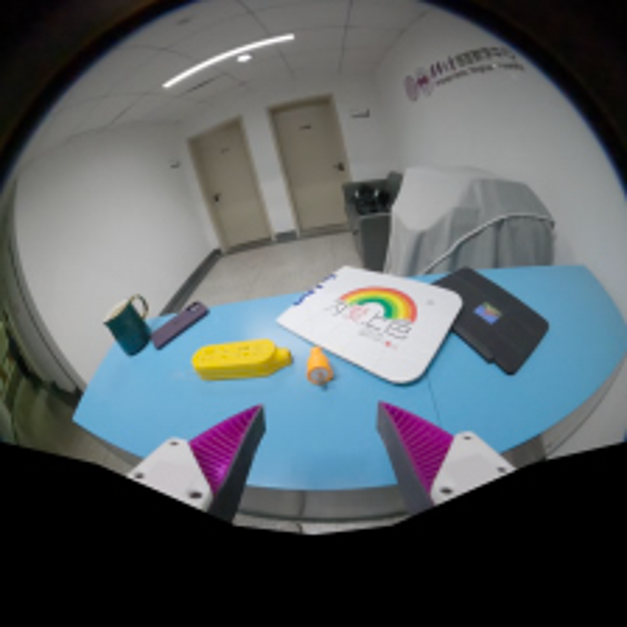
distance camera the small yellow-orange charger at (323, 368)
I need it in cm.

It's 32.1 cm away.

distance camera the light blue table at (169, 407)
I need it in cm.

It's 34.0 cm away.

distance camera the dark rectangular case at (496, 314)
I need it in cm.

It's 33.9 cm away.

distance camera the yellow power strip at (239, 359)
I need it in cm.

It's 35.8 cm away.

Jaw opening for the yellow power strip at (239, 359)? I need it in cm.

About 5.4 cm.

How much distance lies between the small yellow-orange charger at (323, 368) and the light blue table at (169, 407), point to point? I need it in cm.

Around 27.3 cm, point to point.

